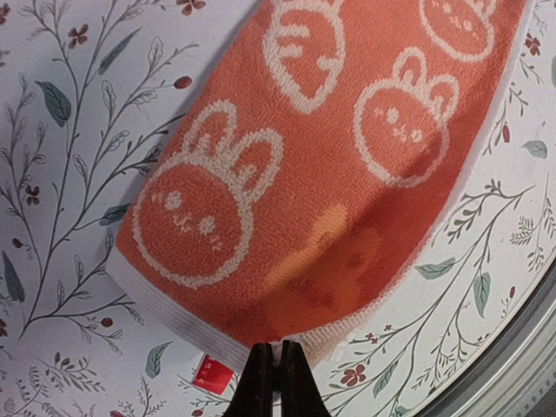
1. In this picture, how far from the camera is the red label near (x=211, y=375) (inches)?
The camera sees the red label near (x=211, y=375) at a depth of 5.3 in.
2. Checking: how far is the towel near (x=313, y=174) from my camera right now (inches)?
The photo places the towel near (x=313, y=174) at a depth of 4.8 in.
3. Between the spot at (x=313, y=170) and the red label near (x=211, y=375), how far is it (inches)?
distance from the red label near (x=211, y=375) to the spot at (x=313, y=170) is roughly 4.6 in
4. What's the distance to the spot at (x=313, y=170) from the camera position (inches)?
Seen from the camera, the spot at (x=313, y=170) lies at a depth of 4.8 in.
5. Give me the depth of the spot at (x=179, y=142). Give it in inches.
In this image, the depth of the spot at (x=179, y=142) is roughly 4.6 in.
